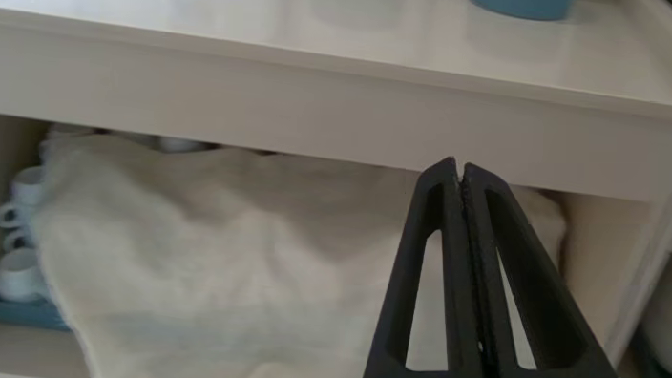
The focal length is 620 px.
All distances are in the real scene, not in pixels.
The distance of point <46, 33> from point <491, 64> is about 38.5cm.
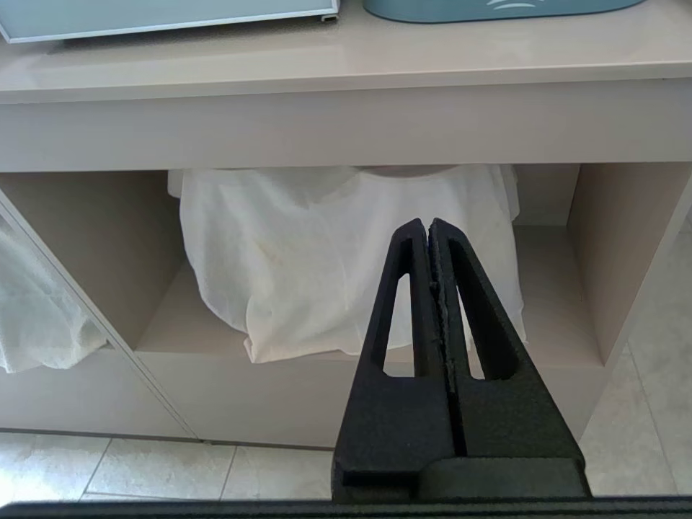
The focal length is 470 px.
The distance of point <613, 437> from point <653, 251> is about 72.4cm.
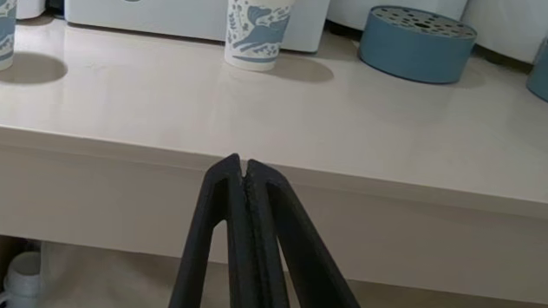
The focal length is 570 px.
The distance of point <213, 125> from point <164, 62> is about 13.4cm.
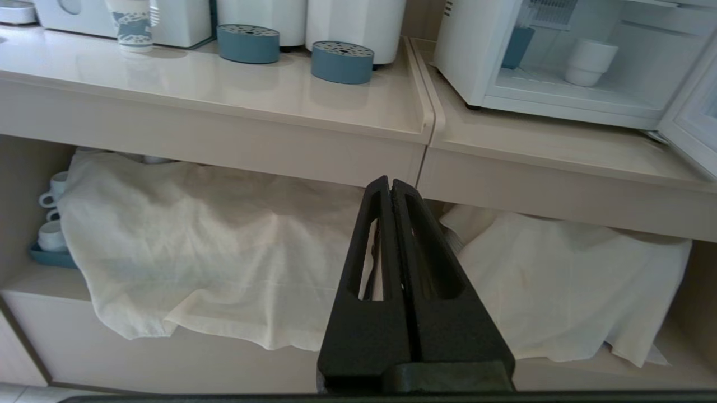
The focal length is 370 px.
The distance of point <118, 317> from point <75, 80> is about 51.5cm.
